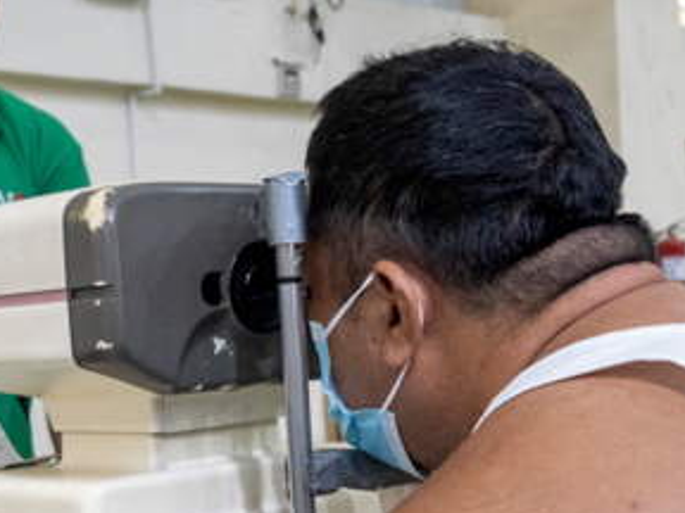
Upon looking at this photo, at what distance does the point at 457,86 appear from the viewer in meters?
0.79

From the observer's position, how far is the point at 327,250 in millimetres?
851

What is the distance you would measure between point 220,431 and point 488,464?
0.31 metres

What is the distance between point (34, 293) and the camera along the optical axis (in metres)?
0.83

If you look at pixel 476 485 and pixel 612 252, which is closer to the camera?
pixel 476 485

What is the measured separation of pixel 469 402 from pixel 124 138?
3.38 meters

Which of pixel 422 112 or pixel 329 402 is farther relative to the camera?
pixel 329 402

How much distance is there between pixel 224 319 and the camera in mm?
868

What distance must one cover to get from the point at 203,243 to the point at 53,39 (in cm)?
309

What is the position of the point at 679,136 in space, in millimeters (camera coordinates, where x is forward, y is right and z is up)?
(5426, 1462, 513)

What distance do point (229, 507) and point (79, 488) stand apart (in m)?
0.13

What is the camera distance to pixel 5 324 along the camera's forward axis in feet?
2.81

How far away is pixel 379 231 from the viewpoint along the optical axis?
0.81 m

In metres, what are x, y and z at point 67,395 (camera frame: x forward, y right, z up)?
(0.93, -0.22, -0.11)

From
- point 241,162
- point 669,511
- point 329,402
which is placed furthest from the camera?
point 241,162

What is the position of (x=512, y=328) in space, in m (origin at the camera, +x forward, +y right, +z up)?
(0.81, 0.11, -0.05)

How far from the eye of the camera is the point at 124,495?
796 mm

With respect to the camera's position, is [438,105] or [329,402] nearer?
[438,105]

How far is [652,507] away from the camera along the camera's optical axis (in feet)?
2.05

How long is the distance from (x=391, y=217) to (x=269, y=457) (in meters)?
0.23

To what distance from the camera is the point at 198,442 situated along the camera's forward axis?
2.92 feet

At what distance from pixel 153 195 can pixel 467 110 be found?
0.72 ft

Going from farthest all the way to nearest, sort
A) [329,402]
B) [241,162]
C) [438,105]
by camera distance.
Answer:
[241,162] → [329,402] → [438,105]
